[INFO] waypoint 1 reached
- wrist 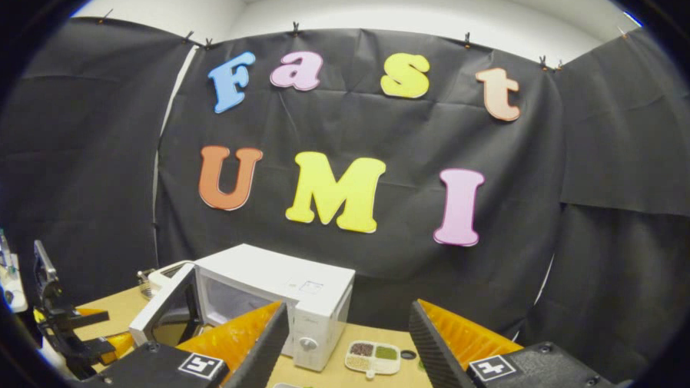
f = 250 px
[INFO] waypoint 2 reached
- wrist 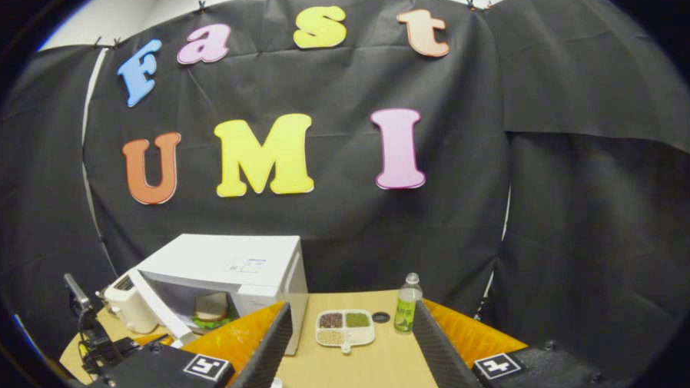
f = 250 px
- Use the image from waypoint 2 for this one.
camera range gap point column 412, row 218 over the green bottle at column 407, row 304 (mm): 347
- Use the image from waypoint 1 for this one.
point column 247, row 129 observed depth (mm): 1000
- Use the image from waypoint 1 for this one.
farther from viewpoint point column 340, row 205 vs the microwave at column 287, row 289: point column 340, row 205
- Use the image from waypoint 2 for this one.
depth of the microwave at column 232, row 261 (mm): 553
